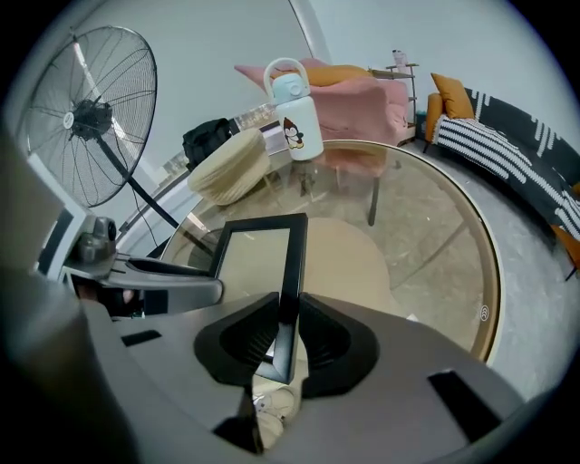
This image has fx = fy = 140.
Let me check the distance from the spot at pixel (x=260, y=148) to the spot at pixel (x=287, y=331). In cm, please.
31.5
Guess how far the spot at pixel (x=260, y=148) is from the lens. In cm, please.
26.8
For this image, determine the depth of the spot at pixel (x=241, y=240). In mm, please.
140
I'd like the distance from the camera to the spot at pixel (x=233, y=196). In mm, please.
259
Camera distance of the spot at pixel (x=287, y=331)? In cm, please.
9.7
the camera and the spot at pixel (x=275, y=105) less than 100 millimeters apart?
No
